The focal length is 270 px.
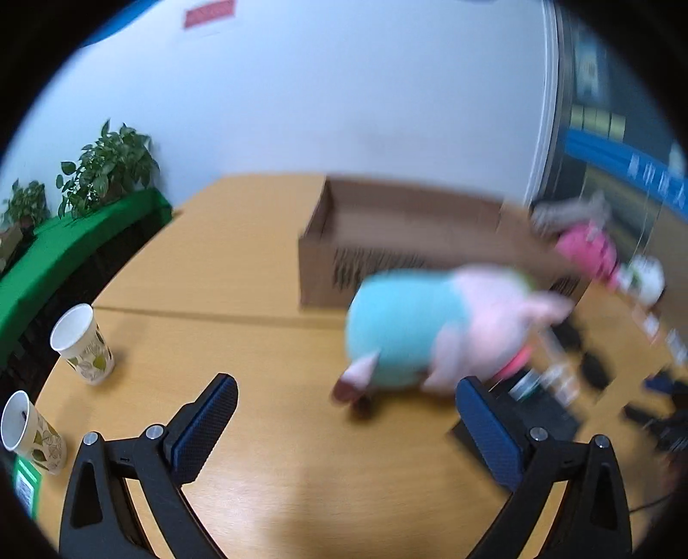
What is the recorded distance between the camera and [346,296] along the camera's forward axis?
31.2cm

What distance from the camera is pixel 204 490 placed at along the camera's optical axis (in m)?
0.149

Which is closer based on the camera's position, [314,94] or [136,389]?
[136,389]

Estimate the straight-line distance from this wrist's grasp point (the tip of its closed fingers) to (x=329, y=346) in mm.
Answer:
154

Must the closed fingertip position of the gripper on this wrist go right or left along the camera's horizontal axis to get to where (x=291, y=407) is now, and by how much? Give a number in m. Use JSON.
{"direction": "left", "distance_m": 0.048}

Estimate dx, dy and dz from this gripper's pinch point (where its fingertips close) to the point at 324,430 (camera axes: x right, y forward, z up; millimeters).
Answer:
(-17, 78, -80)

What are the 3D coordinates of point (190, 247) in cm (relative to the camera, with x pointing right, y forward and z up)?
(-29.2, 43.3, 9.5)

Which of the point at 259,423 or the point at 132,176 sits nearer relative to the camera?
the point at 259,423

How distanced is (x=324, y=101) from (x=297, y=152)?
0.684 ft

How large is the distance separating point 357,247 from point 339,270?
0.034 meters

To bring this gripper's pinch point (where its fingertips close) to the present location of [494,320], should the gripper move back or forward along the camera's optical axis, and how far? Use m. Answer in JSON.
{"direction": "forward", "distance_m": 0.037}

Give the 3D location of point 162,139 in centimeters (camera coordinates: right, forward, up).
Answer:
(-70.8, 70.3, 61.2)

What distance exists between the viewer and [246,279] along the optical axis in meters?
0.366

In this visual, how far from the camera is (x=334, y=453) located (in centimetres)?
19.3

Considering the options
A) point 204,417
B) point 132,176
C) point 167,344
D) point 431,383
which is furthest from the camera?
point 132,176

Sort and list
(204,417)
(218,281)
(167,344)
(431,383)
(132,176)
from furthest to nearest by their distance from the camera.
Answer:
(132,176) > (218,281) > (167,344) > (431,383) > (204,417)

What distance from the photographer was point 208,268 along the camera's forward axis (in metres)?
0.384

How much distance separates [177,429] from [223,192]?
80.0cm

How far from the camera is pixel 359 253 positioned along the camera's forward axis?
271mm

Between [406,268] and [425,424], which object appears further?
[406,268]

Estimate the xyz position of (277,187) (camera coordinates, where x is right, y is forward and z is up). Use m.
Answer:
(-0.202, 0.730, 0.332)

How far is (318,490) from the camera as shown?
0.166m

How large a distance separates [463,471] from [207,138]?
1.101 m

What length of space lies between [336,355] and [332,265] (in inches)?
3.78

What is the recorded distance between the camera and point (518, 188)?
0.876 meters

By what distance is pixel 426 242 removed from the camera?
1.605ft

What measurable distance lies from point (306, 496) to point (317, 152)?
92.7cm
